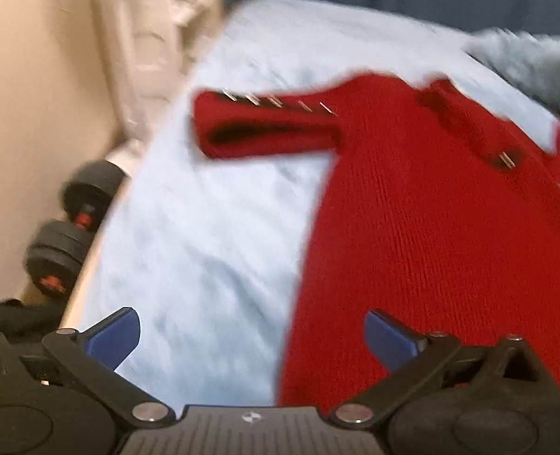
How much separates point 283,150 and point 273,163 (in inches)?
0.95

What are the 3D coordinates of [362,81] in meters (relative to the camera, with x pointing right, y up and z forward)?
(0.139, 0.240, 0.527)

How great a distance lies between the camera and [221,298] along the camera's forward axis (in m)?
0.277

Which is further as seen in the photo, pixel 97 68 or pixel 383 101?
pixel 97 68

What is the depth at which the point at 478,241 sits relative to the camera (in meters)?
0.330

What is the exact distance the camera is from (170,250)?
1.018ft

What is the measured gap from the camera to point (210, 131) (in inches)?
15.82

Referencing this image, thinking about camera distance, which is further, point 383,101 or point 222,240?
point 383,101

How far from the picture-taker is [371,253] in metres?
0.306

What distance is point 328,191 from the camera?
0.373 metres

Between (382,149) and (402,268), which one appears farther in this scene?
(382,149)

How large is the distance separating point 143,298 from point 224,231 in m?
0.103

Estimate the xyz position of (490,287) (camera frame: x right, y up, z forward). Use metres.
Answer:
(0.209, -0.058, 0.293)

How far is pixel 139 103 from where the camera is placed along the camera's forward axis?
3.177ft

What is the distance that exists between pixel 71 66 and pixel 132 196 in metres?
0.723

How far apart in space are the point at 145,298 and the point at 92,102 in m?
0.924

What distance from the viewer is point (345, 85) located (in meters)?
0.516

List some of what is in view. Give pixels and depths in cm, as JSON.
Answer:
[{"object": "light blue bed sheet", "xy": [199, 251], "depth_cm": 31.1}, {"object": "small red knitted sweater", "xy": [441, 242], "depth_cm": 32.4}, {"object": "white shelf", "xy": [153, 0], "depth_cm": 82.1}]
